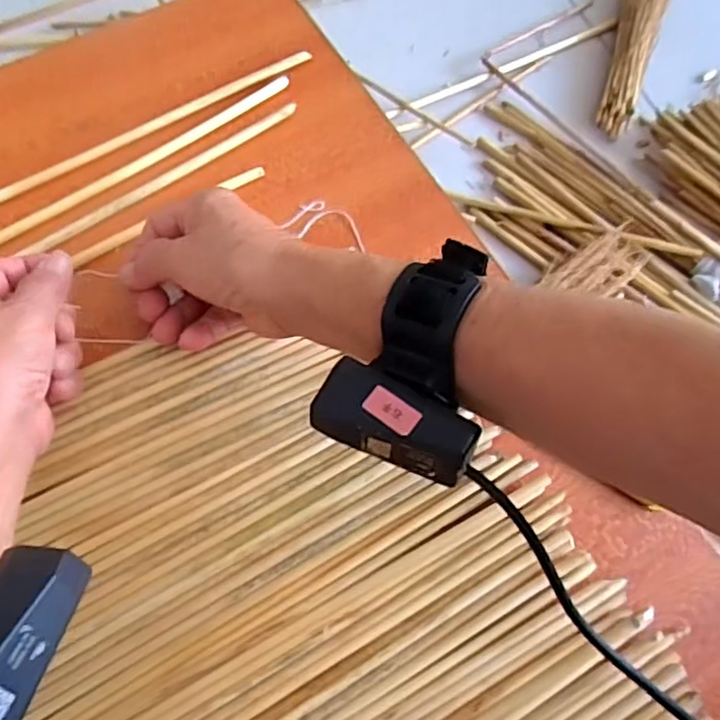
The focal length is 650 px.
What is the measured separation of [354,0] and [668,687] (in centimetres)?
83.3

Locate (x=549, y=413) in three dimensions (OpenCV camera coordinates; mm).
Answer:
(76, 22, 267)

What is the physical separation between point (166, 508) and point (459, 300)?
204 mm

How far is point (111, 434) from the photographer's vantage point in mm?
377

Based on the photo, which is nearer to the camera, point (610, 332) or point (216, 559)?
point (610, 332)

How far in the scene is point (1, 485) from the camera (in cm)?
28.7

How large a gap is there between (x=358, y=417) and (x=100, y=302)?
0.224 metres

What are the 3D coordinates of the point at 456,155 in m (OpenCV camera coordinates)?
(0.110, -0.236, 0.773)

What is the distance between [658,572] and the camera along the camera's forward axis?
0.381 m

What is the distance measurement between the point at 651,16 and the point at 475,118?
244mm

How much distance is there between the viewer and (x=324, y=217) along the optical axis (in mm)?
452

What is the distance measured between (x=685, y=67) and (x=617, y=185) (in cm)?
25.7

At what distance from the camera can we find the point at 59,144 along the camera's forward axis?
1.514 ft

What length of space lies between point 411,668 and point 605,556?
130 mm

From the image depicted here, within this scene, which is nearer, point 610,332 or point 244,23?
point 610,332

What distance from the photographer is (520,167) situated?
771mm

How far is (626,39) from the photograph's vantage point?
0.825m

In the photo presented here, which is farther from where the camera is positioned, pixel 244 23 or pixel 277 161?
pixel 244 23

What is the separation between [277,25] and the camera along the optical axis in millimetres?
516

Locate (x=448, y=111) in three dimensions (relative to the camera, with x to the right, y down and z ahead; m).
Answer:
(0.104, -0.296, 0.795)

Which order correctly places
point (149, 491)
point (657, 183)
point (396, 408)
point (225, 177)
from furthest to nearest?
point (657, 183)
point (225, 177)
point (149, 491)
point (396, 408)

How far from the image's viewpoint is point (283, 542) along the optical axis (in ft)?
1.179

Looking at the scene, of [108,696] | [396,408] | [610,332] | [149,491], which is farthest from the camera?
[149,491]
